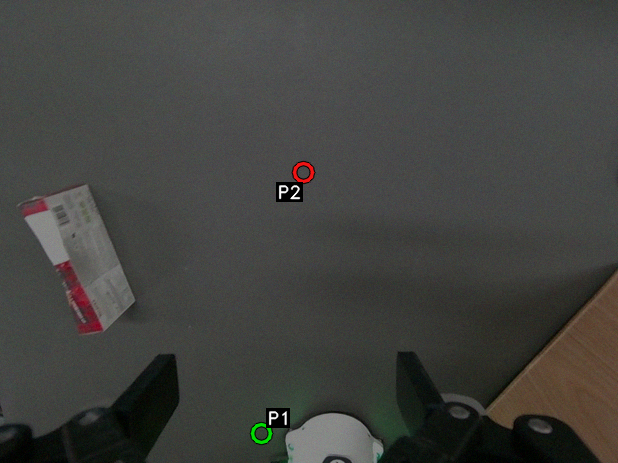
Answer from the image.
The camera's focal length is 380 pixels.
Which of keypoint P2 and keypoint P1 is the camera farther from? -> keypoint P1
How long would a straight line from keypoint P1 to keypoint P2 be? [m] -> approx. 0.523 m
